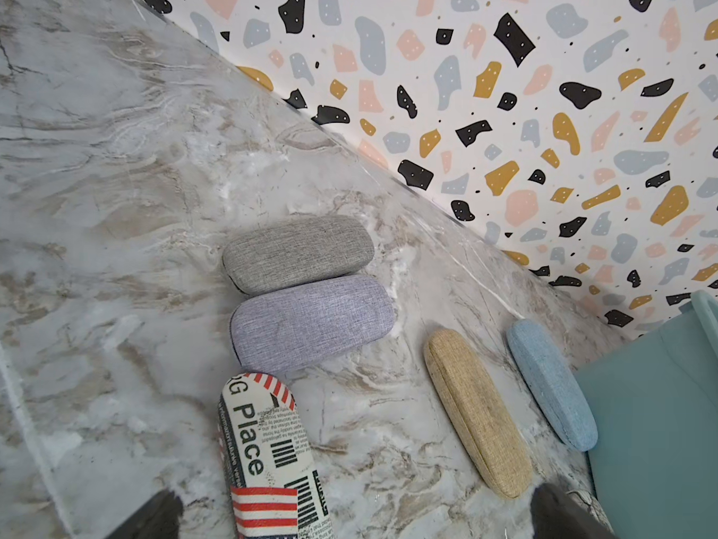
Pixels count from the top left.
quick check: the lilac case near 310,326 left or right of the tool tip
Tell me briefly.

That's left.

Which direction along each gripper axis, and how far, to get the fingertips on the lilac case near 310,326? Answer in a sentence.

The gripper should go 0.035 m left, 0.059 m down and 0.190 m forward.

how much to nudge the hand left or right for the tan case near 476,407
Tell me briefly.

My estimate is 0.117 m right.

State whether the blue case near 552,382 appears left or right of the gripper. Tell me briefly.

Easy: right.

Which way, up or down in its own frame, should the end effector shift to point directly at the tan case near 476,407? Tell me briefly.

Move down.

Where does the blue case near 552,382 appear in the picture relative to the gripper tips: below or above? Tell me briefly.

In the picture, the blue case near 552,382 is above the gripper tips.

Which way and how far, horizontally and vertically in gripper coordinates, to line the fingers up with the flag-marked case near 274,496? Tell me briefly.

Move 0.048 m left and 0.107 m down.

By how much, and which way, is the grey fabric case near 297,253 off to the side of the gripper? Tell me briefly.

From here, 0.049 m left.

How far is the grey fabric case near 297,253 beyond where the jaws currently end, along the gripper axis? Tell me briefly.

Looks like 0.235 m.

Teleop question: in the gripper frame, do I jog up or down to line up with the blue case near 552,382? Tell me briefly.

The gripper should go down.

